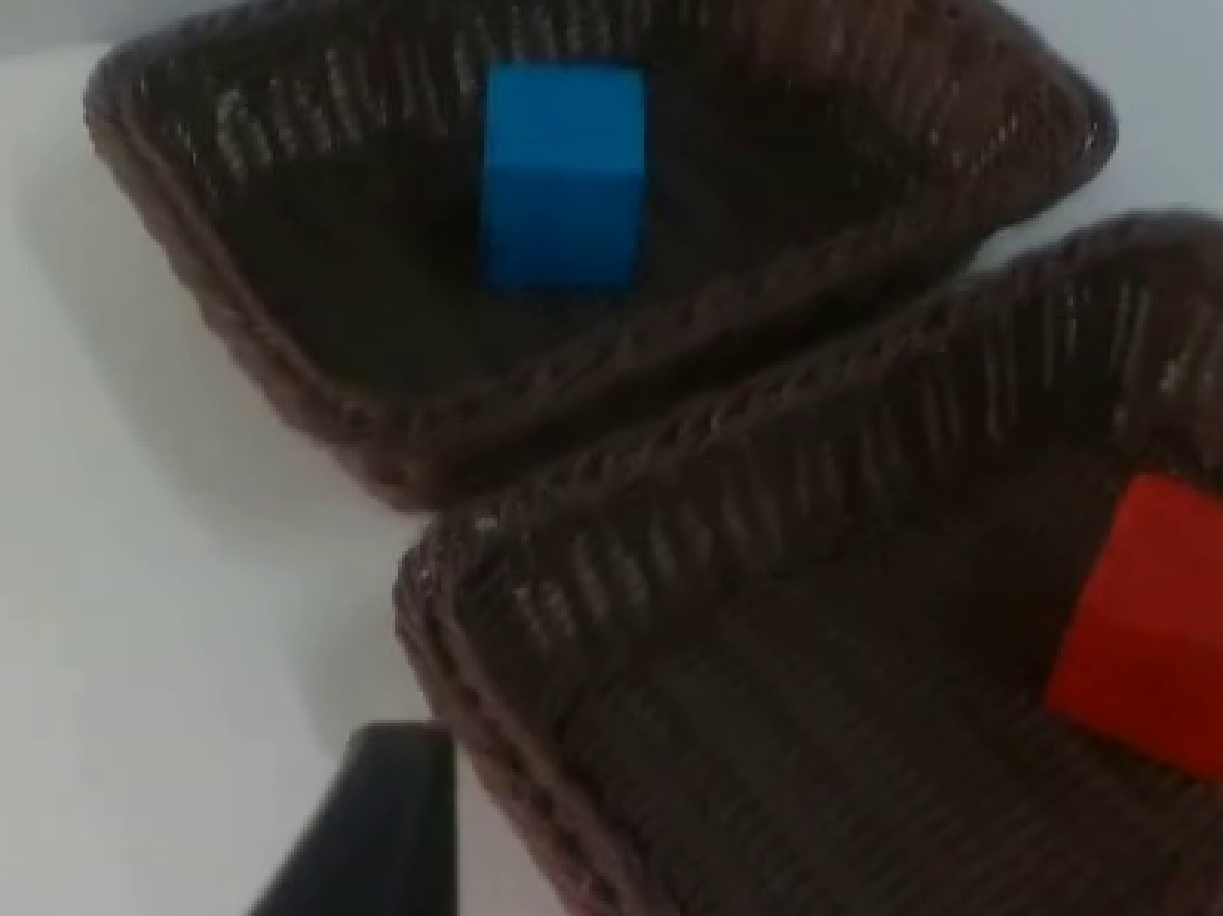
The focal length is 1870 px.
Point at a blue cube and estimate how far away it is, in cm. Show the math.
Position in the image: (565, 124)
Endpoints: (563, 65), (563, 286)
Apparent size = 286 − 65 = 221 px
Actual size ≈ 6.9 cm
Distance from the camera = focal length × actual size / apparent size = 1870 × 6.9 / 221 = 58.4 cm
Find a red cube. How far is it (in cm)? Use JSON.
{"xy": [1190, 608], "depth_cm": 47.0}
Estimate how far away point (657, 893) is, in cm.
42.5
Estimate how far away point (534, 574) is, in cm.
49.1
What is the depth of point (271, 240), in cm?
61.3
